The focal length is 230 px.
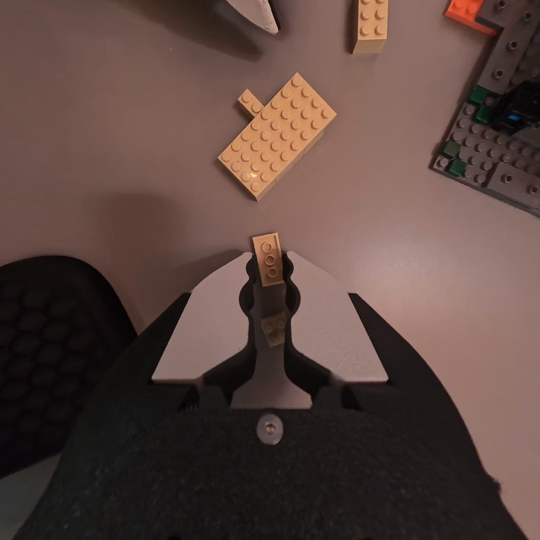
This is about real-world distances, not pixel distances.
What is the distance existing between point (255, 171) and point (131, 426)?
125 millimetres

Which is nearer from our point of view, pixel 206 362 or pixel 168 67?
pixel 206 362

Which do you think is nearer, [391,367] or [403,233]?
[391,367]

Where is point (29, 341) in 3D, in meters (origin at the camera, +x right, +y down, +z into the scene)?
(-0.148, 0.044, 0.139)

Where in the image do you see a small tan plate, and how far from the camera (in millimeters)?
(267, 260), 145 millimeters

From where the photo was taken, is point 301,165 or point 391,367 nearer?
point 391,367

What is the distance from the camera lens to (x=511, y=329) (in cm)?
14.7

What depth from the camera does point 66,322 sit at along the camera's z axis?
5.47 inches

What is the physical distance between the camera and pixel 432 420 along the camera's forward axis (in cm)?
5.4

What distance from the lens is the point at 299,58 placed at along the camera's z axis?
0.454 feet

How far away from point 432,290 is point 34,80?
11.37 inches

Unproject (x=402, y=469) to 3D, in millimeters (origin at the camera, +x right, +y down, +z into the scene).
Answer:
(26, 39, 44)

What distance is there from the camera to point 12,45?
14.3cm

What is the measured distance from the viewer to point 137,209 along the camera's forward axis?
0.150m

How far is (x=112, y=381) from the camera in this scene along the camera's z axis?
0.063m

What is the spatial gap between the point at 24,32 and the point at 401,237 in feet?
0.887

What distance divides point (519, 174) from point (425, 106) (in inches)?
2.67

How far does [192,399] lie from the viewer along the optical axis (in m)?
0.062
